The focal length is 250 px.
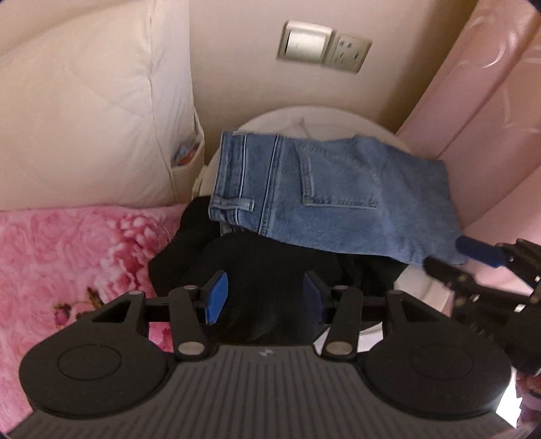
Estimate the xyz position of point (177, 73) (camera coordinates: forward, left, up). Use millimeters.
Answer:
(362, 160, 247)

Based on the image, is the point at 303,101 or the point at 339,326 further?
the point at 303,101

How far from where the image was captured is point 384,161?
41.8cm

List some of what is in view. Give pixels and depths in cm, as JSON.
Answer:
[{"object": "rumpled black garment", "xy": [257, 270], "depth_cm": 28.1}, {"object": "pink flowered bedspread", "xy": [77, 252], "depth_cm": 32.2}, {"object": "white quilted pillow", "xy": [91, 108], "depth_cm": 24.4}, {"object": "round white bin", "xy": [317, 115], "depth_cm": 51.0}]

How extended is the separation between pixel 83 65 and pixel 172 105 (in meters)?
0.188

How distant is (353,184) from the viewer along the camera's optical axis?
0.352 meters

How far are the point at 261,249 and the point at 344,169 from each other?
178mm

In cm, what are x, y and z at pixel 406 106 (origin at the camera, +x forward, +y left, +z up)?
(54.5, -35.3, 28.9)

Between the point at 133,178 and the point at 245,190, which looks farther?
the point at 133,178

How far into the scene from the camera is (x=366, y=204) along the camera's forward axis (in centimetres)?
33.7

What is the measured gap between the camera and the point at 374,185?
364 mm

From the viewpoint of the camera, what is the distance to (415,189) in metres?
0.407

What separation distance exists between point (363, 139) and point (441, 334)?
1.437 ft

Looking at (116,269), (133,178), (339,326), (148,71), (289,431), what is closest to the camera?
(289,431)

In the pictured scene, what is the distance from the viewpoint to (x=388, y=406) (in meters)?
0.038

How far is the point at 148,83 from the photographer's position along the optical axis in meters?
0.297

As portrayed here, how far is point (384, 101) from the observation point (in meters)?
0.542

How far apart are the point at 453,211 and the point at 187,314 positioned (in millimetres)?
503
